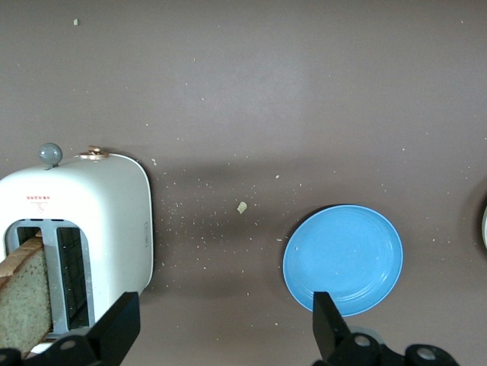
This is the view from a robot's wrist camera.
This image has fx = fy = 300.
For the fingertips to meet the toaster, what sideways, vertical and forward/back shift is required?
Answer: left 15.8 cm, up 3.3 cm, forward 14.6 cm
What translation of the gripper, in its own frame, lands the fingertips on the bread slice?
Answer: left 21.6 cm, down 8.9 cm, forward 12.9 cm
What's the horizontal offset of the blue plate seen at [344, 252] from the tool tip in this view?
Answer: right 17.5 cm
How far ahead of your fingertips is the blue plate, counting only the way the gripper faces?
Answer: about 32.4 cm
